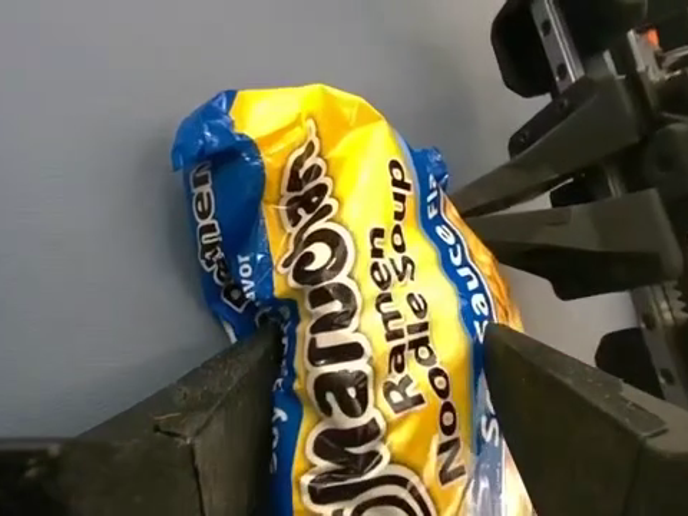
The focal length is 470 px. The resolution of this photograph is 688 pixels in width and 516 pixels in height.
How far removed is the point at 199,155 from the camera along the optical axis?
0.10m

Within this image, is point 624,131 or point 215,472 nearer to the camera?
point 215,472

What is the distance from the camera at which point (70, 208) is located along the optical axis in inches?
3.40

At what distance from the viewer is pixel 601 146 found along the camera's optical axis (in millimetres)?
156

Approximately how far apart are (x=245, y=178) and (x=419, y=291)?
0.04 metres

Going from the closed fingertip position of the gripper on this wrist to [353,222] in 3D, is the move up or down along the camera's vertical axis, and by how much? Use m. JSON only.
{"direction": "up", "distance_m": 0.027}

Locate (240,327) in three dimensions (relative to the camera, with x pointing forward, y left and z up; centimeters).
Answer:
(10.3, 2.3, -1.5)

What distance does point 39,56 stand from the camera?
0.292 ft

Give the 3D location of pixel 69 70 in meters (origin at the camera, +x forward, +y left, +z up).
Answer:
(0.093, 0.055, 0.038)

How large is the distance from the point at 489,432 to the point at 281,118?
0.272ft

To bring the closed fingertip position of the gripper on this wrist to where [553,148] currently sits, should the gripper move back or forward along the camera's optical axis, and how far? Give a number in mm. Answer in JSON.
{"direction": "forward", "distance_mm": 52}

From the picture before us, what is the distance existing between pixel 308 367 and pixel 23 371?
0.05m

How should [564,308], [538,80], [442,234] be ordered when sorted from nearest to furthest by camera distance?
1. [442,234]
2. [538,80]
3. [564,308]

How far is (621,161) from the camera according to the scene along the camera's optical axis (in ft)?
0.52

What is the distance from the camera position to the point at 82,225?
87mm

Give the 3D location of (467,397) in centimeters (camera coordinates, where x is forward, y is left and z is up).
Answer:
(9.8, -2.6, -3.0)

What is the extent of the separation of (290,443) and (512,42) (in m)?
0.19

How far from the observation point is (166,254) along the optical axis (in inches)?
3.86

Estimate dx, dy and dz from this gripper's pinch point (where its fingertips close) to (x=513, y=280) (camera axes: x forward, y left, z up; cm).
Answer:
(10.9, -7.0, 1.0)

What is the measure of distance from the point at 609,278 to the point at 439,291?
0.10 metres

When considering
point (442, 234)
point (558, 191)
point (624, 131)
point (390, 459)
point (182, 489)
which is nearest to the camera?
point (182, 489)

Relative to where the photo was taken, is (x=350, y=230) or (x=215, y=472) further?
(x=350, y=230)

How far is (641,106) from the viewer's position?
15.3cm

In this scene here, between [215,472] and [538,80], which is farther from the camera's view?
[538,80]

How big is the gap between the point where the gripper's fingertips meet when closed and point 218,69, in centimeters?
8.1

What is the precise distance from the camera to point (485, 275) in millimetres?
118

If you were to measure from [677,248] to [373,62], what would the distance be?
4.70 inches
